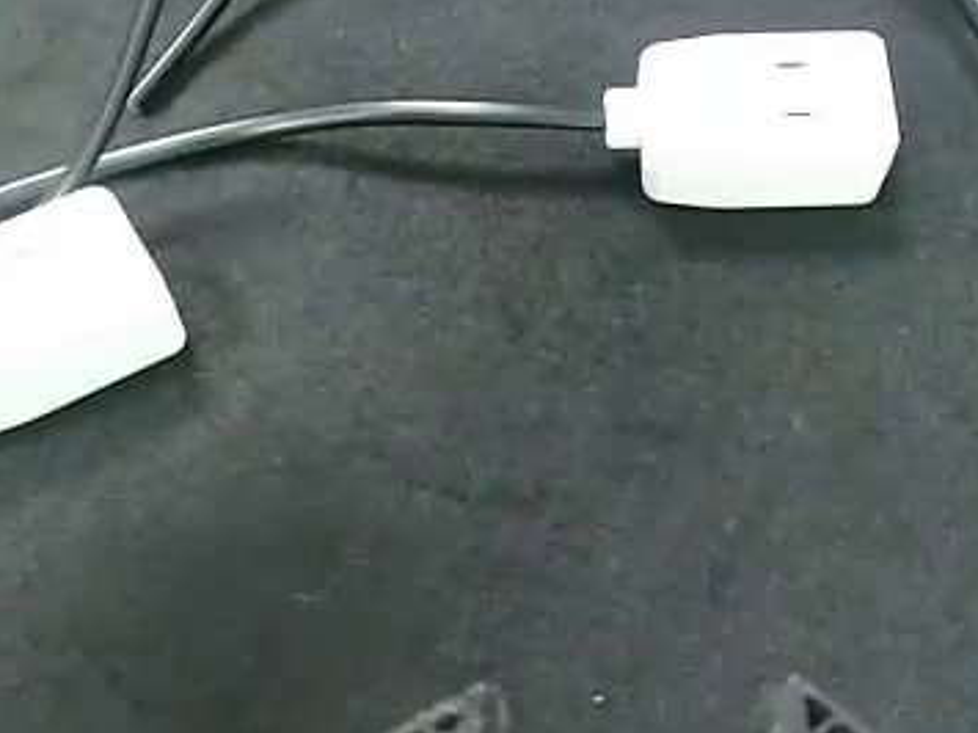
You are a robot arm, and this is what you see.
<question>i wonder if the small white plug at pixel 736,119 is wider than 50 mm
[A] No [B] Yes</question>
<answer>A</answer>
